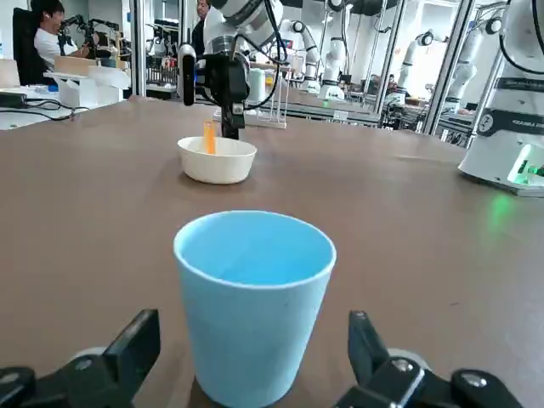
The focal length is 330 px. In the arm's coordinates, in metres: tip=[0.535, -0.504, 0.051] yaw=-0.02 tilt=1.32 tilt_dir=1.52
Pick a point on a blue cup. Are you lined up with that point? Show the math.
Blue cup: at (255, 315)
Where the gripper would land if it went straight down: (246, 396)
Gap right in the picture ≈ -0.001 m
Gap up in the picture ≈ -0.018 m (measured parallel to the ground, though from here the point appears above the landing spot)
Picture right, in the arm's axes = (cos(yaw), sin(yaw)) = (cos(-0.02), sin(-0.02)) = (1.000, -0.020)
Picture up, in the arm's axes = (-sin(yaw), cos(yaw)) = (0.020, 1.000)
Move = gap right × picture right + gap up × picture up = -0.001 × (1.000, -0.020) + (-0.018) × (0.020, 1.000) = (-0.001, -0.018) m
Goal = tip + move = (0.535, -0.504) + (-0.001, -0.018) = (0.534, -0.522) m
Distance to move = √((-0.001)² + (-0.018)²) = 0.018 m
Lined up (within 0.02 m)? 0.018 < 0.02, so yes
